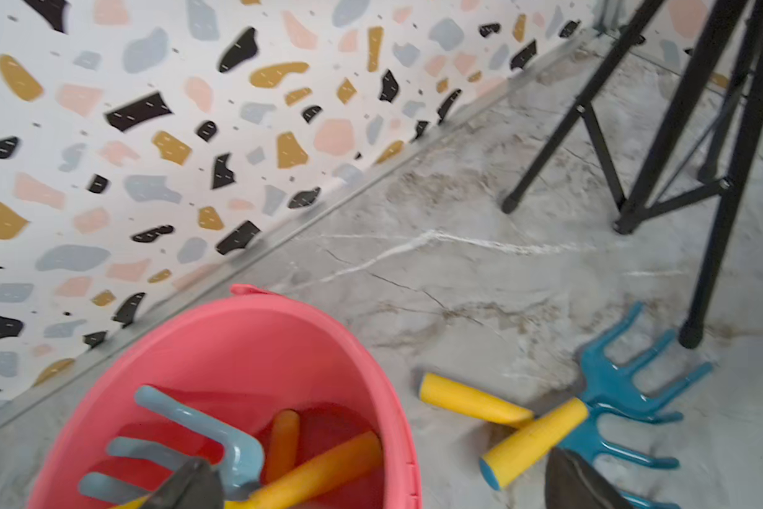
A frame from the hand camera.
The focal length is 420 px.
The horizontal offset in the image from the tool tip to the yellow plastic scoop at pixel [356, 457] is 0.021 meters to the left.
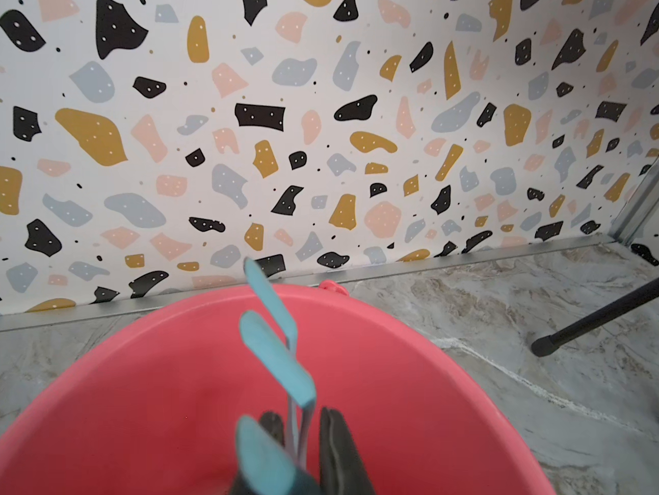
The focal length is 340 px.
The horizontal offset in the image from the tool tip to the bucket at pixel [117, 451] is 0.091 meters to the left.
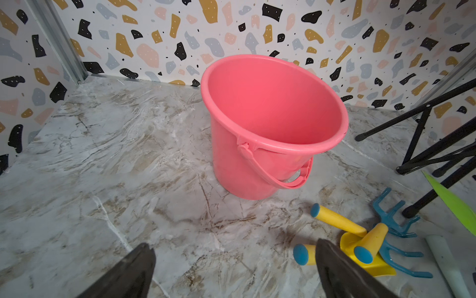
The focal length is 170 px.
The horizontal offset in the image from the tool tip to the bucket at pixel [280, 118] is 0.096 meters to the right.
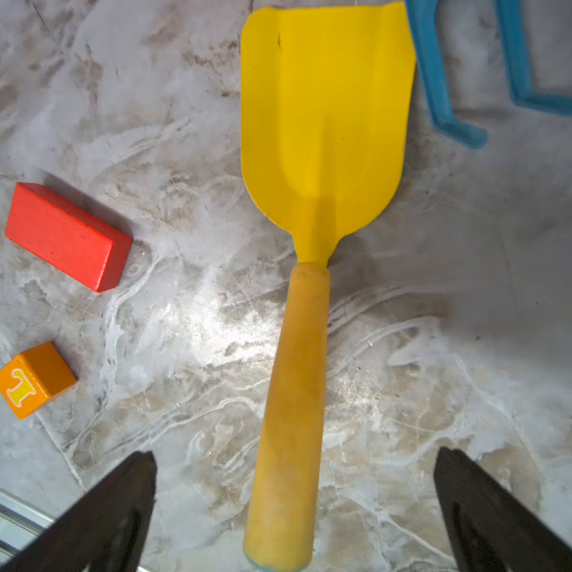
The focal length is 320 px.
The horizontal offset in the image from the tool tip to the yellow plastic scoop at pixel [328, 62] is 0.011 meters to the right.
